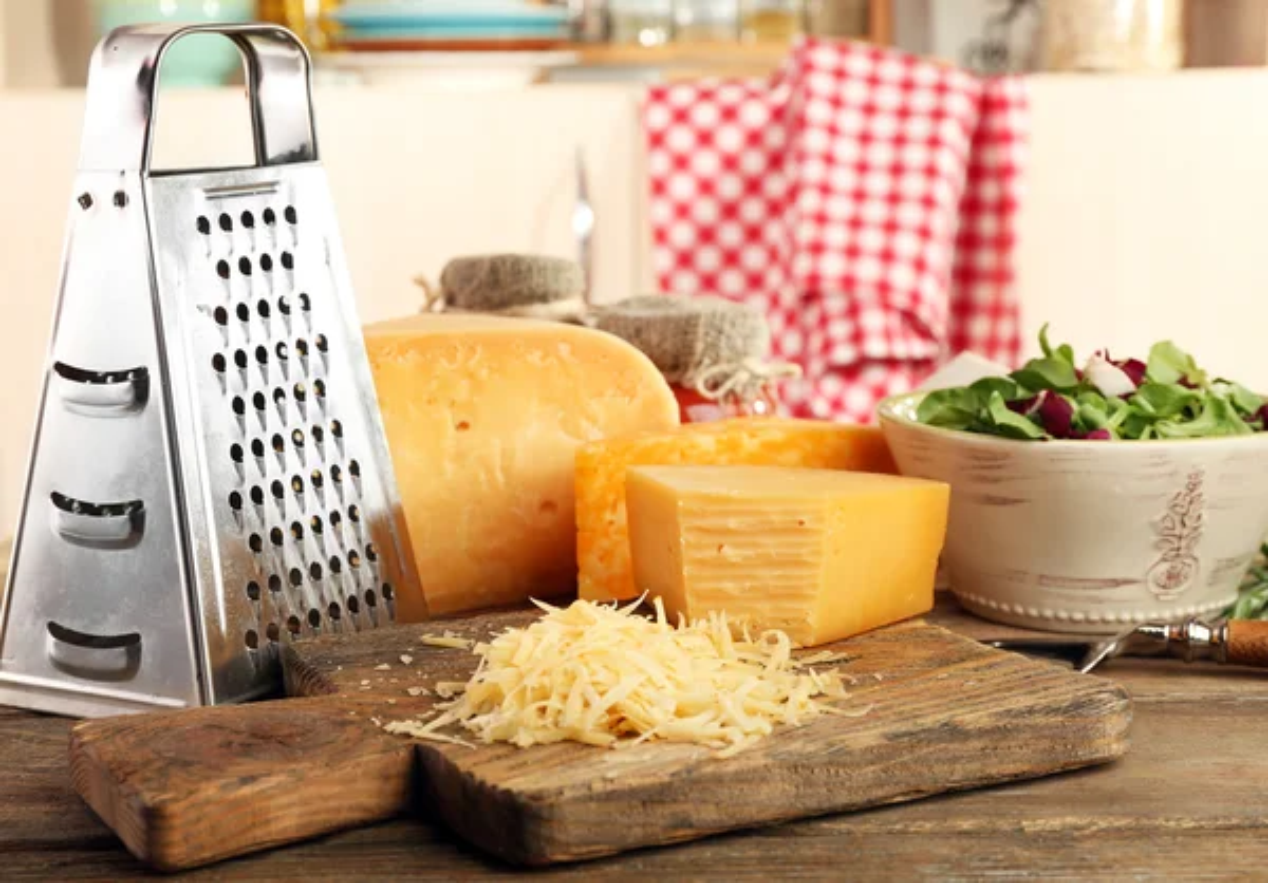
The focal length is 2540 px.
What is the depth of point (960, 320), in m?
1.538
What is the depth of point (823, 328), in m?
1.453
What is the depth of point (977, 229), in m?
1.519
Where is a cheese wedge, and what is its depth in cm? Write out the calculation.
Position in the image: (787, 543)
Edge pixels: (630, 535), (935, 556)
Size in pixels = √((935 − 630)² + (556 − 535)²) = 306 px
Actual size ≈ 9.4 cm
Distance from the camera = focal length × actual size ÷ size in pixels = 2540 × 9.4 ÷ 306 = 78.0 cm
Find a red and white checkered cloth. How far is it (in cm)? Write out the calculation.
Position in the image: (844, 214)
Edge pixels: (645, 117), (1013, 298)
Size in pixels = √((1013 − 645)² + (298 − 117)²) = 410 px
Actual size ≈ 23.7 cm
Distance from the camera = focal length × actual size ÷ size in pixels = 2540 × 23.7 ÷ 410 = 146.8 cm
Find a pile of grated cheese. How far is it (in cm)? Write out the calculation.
Position in the image: (630, 683)
Edge pixels: (389, 725), (837, 679)
Size in pixels = √((837 − 389)² + (725 − 679)²) = 450 px
Actual size ≈ 12.5 cm
Distance from the camera = focal length × actual size ÷ size in pixels = 2540 × 12.5 ÷ 450 = 70.6 cm
